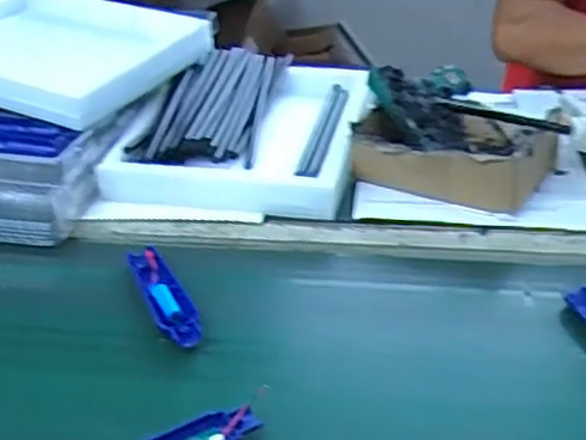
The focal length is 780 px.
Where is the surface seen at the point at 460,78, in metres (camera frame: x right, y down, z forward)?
(0.226, -0.191, 1.060)

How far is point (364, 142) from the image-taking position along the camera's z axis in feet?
3.00

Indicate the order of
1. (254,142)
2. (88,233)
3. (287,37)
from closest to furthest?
(88,233)
(254,142)
(287,37)

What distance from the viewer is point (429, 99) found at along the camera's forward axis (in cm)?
94.0

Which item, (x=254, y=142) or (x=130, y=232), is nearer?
(x=130, y=232)

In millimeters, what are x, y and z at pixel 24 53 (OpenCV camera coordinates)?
(-380, -236, 1095)

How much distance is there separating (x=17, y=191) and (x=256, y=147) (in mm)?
291

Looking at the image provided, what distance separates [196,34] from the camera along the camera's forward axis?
3.574ft

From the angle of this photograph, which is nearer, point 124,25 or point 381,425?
point 381,425

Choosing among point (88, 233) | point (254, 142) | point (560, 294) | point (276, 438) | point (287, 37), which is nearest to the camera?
point (276, 438)

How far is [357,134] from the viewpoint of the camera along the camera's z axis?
0.93 meters

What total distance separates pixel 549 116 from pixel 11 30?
30.14 inches

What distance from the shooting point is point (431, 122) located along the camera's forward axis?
3.088ft

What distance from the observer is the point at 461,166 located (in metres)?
0.87

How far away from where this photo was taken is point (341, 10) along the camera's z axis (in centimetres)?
239.0

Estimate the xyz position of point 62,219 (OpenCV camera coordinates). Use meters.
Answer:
(-0.259, -0.001, 0.872)

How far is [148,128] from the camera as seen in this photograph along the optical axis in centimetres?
100.3

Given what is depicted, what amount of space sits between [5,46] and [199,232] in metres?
0.46

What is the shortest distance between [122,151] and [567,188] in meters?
0.54

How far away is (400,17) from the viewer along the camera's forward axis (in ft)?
7.92

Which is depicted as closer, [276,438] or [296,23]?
[276,438]

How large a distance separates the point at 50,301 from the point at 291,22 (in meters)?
1.69

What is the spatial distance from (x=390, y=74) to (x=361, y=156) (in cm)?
12.9
